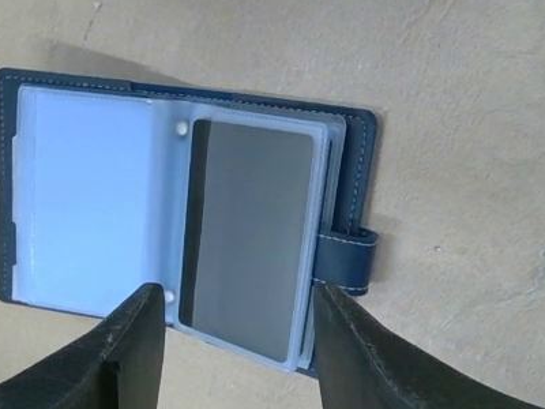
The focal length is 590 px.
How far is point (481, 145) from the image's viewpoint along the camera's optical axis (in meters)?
0.200

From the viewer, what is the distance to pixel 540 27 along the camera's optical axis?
7.46 inches

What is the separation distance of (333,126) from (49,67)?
0.462ft

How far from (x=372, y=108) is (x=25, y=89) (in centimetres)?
13.6

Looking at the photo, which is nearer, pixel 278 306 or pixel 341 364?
pixel 341 364

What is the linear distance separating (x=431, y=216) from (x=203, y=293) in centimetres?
9.3

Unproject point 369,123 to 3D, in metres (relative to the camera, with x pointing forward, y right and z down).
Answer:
(0.210, 0.034, -0.028)

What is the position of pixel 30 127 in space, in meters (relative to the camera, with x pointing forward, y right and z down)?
(0.236, -0.098, -0.031)

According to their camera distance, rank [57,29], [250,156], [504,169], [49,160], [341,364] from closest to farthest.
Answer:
[341,364] < [504,169] < [250,156] < [49,160] < [57,29]

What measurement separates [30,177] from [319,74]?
0.125 m

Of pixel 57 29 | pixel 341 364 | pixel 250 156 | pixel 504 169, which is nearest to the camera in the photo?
pixel 341 364

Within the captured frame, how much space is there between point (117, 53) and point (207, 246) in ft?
0.301

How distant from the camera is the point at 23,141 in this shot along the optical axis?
9.35 inches

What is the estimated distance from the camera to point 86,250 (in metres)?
0.247

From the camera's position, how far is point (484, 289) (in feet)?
0.676

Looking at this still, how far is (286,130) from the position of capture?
0.209 metres

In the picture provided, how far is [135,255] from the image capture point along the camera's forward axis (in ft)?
0.804

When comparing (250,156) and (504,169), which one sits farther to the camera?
(250,156)

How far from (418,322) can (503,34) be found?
0.333ft

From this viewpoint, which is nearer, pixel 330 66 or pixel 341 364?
pixel 341 364

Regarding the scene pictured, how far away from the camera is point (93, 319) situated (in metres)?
0.278

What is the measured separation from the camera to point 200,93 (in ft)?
0.777

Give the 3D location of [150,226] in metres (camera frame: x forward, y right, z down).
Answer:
(0.241, -0.050, 0.009)
